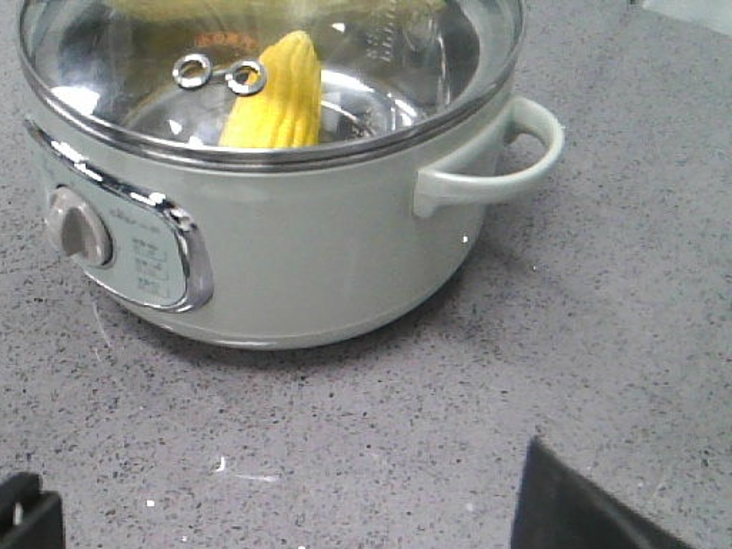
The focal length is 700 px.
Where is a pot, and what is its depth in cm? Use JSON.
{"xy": [261, 248], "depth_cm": 29.9}
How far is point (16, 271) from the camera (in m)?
0.424
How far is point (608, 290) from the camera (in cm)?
40.6
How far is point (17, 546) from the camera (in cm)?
9.9
